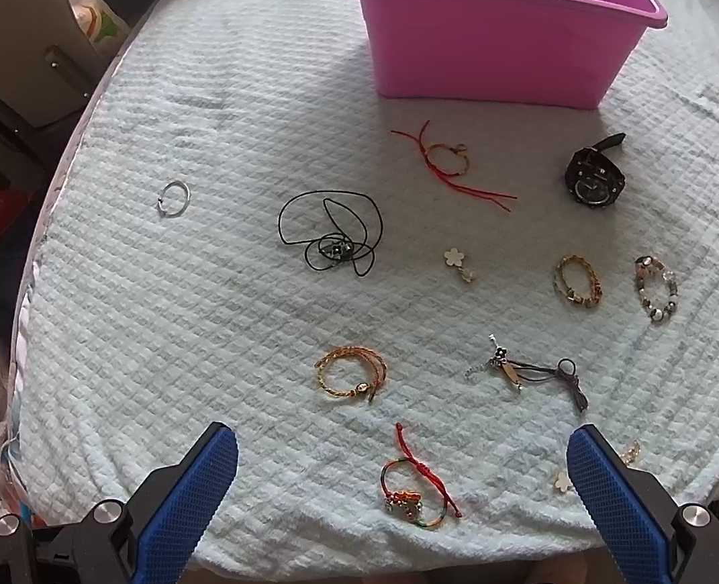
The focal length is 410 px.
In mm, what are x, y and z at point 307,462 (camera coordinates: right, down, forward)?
(-47, 147, 335)

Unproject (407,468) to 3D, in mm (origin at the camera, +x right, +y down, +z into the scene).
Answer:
(39, 151, 329)

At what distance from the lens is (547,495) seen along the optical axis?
303mm

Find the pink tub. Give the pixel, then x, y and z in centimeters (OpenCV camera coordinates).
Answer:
(497,31), at (13.6, -27.7, 35.3)

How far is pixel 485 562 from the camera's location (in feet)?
0.956

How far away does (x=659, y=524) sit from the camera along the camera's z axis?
0.058m

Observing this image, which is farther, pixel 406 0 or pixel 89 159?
pixel 89 159

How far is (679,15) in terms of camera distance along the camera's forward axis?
560 mm

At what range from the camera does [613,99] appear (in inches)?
18.14

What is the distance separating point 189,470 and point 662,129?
649 mm

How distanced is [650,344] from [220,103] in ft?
2.014

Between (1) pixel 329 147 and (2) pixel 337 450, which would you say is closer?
(2) pixel 337 450

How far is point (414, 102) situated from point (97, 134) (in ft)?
1.640

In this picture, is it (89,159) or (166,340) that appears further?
(89,159)

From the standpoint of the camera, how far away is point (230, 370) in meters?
0.379

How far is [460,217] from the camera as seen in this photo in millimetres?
411

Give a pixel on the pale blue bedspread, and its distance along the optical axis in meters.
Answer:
(188, 319), 0.401 meters

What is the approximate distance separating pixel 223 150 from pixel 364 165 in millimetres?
184

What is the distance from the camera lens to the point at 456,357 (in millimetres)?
360
